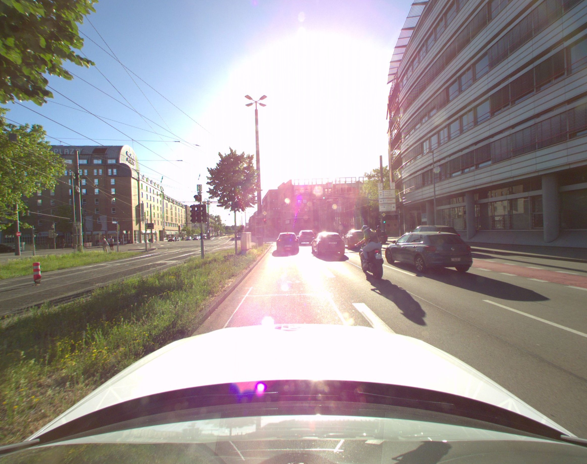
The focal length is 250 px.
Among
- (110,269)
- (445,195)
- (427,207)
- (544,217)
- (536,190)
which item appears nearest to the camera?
(110,269)

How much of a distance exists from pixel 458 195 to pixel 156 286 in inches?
996

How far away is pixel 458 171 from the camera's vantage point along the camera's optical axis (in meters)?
21.9

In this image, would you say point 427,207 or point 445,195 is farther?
point 427,207

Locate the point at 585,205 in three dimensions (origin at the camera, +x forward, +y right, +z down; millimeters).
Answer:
(13610, 15977, -1418)

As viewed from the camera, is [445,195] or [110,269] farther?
[445,195]

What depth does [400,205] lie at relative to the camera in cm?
3651

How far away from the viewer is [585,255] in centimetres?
1144

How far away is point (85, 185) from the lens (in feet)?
227

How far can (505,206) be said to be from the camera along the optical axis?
1828cm

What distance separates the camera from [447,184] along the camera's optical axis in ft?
72.9

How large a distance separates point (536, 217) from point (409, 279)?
1501 cm

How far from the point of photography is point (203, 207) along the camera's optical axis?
14622 mm

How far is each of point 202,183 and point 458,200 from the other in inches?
880

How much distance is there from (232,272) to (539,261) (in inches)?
514

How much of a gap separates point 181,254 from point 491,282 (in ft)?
70.9

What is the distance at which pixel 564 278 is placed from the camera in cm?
744

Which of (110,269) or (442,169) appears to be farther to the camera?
(442,169)

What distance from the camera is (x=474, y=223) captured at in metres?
20.2

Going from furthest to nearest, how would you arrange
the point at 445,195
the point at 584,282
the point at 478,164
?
the point at 445,195, the point at 478,164, the point at 584,282

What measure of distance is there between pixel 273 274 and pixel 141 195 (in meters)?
85.4

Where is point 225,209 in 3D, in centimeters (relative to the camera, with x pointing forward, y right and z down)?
(1354, -378, -123)

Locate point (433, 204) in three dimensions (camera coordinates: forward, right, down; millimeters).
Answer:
(26412, 14974, -2952)
